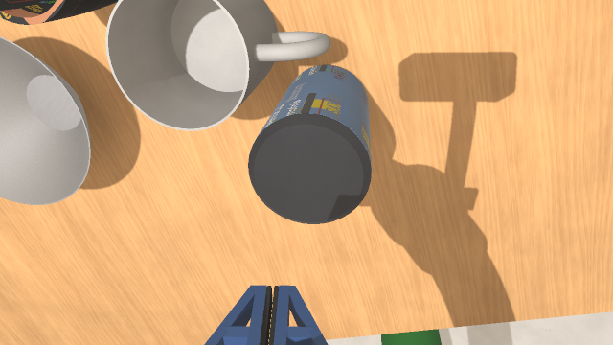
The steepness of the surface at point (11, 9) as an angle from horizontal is 88 degrees.
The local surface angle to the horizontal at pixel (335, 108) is 90 degrees.
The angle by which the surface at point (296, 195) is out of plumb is 90 degrees.
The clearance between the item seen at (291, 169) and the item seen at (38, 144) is 13.7 cm.
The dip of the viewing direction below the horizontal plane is 62 degrees.
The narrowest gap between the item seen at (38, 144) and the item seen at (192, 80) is 5.9 cm.
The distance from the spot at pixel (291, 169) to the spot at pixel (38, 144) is 27.2 cm.
